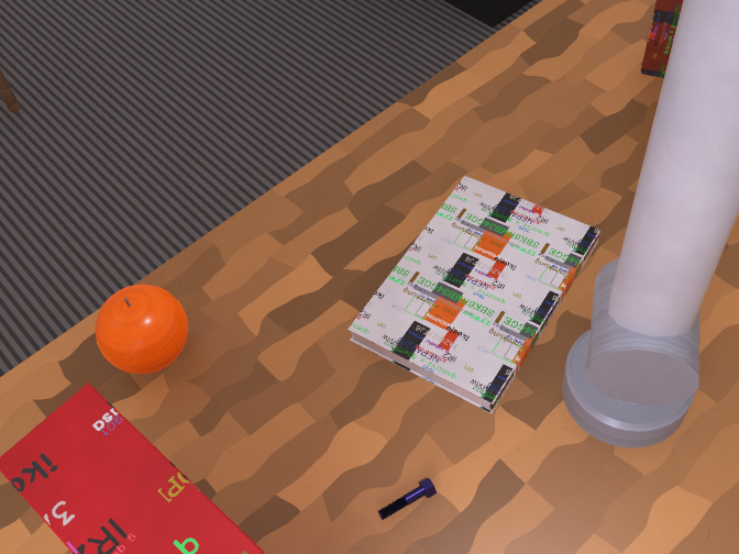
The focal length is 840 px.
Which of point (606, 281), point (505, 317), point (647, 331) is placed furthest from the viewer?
point (505, 317)

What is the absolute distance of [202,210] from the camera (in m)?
1.73

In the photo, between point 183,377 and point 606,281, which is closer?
point 606,281

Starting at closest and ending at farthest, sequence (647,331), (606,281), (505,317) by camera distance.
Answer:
(647,331), (606,281), (505,317)

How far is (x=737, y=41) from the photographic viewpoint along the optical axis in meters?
0.35

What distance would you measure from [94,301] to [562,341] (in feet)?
3.79

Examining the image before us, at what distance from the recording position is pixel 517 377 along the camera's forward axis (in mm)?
663

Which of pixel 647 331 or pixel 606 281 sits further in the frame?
pixel 606 281

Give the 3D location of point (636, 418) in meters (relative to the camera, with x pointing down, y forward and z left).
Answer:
(0.100, 0.597, -0.189)

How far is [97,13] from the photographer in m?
2.16

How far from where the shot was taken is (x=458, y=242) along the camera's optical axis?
0.72 metres

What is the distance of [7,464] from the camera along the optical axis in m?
0.41

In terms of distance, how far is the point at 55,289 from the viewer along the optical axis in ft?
5.36

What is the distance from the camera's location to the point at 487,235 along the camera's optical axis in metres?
0.73

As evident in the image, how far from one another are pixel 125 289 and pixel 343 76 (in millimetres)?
1358

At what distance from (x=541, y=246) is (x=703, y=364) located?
15.9 centimetres

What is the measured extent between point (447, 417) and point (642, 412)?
0.14 m

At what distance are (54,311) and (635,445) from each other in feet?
4.17

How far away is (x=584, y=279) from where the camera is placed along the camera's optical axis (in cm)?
71.3

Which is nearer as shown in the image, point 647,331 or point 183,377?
point 647,331

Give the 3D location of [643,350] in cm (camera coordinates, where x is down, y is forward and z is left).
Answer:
(4.6, 52.5, -17.1)

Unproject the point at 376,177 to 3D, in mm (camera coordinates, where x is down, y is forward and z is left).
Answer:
(-95, 802, -7)

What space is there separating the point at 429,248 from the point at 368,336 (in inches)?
3.98
